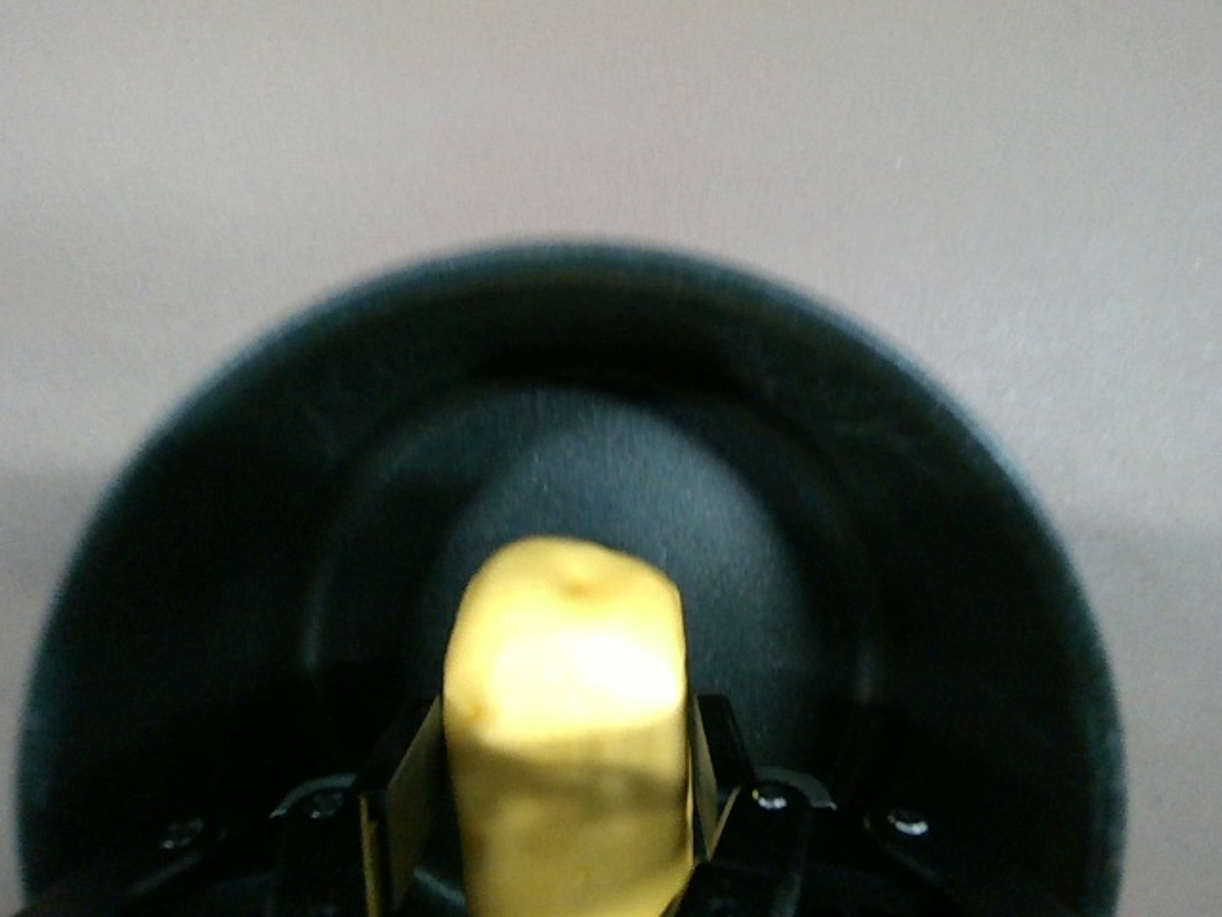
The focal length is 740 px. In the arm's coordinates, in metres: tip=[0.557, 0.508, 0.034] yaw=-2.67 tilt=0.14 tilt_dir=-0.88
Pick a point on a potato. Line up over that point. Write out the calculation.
Potato: at (569, 734)
Going straight down, the gripper lands at: (567, 730)
Gap right in the image ≈ 0.003 m
Gap up in the image ≈ 0.006 m
Image right, in the arm's axes = (cos(yaw), sin(yaw)) = (cos(-2.67), sin(-2.67)) = (-0.891, -0.454)
Image up, in the arm's axes = (-sin(yaw), cos(yaw)) = (0.454, -0.891)
Move = gap right × image right + gap up × image up = 0.003 × (-0.891, -0.454) + 0.006 × (0.454, -0.891) = (0.000, -0.007) m
Target = tip + move = (0.557, 0.508) + (0.000, -0.007) = (0.557, 0.501) m
Length of the move = √(0.000² + (-0.007)²) = 0.007 m
Lined up already (within 0.02 m)? 0.007 < 0.02, so yes
